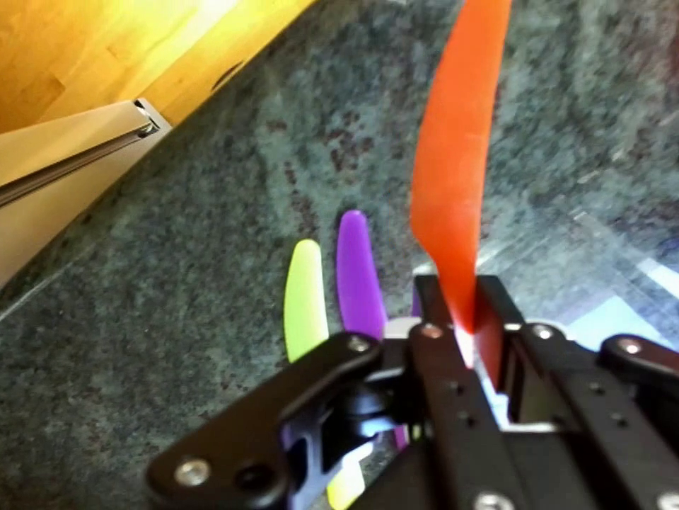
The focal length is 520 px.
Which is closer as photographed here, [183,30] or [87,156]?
[87,156]

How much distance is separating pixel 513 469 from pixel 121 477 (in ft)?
0.970

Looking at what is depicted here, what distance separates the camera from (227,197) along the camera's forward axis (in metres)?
0.244

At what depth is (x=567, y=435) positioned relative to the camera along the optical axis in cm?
9.0

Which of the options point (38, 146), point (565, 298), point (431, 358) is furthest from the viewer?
point (38, 146)

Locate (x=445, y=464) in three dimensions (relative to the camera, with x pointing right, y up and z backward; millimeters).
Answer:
(15, -30, -75)

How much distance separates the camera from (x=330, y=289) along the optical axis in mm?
262

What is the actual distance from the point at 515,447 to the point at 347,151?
0.557 feet

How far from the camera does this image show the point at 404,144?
0.235 meters

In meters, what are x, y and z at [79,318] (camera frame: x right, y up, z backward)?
(-0.131, -0.032, -0.268)

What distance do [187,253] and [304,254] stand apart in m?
0.057

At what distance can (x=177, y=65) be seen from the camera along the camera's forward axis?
1.089 meters

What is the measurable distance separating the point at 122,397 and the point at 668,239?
29.6 cm

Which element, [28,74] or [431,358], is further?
[28,74]

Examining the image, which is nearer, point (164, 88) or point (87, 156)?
point (87, 156)

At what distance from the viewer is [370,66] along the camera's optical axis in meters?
0.222

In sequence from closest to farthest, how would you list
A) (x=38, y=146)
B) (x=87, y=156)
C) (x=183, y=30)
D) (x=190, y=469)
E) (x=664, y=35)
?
(x=190, y=469)
(x=664, y=35)
(x=38, y=146)
(x=87, y=156)
(x=183, y=30)

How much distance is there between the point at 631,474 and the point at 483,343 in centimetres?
7.8

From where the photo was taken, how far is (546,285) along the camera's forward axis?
26.1cm

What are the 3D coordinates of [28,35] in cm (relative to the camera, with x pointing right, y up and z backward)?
(-62.7, 44.3, -107.9)

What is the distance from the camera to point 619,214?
0.247m

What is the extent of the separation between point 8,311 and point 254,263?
12.6 centimetres

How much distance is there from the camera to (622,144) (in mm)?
234
